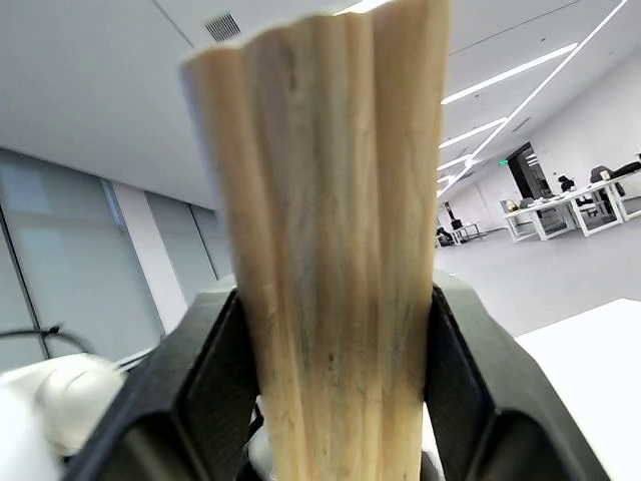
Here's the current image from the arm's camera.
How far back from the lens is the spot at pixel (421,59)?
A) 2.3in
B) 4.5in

A) 2.3in

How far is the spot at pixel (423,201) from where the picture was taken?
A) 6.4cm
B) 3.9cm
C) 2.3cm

A) 6.4cm

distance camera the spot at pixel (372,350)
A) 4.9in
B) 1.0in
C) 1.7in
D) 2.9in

D) 2.9in

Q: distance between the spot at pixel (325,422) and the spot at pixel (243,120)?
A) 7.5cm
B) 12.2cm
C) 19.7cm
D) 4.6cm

A) 7.5cm

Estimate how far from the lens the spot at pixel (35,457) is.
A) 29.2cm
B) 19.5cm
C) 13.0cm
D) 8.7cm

B) 19.5cm

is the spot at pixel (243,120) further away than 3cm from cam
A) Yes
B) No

A) Yes

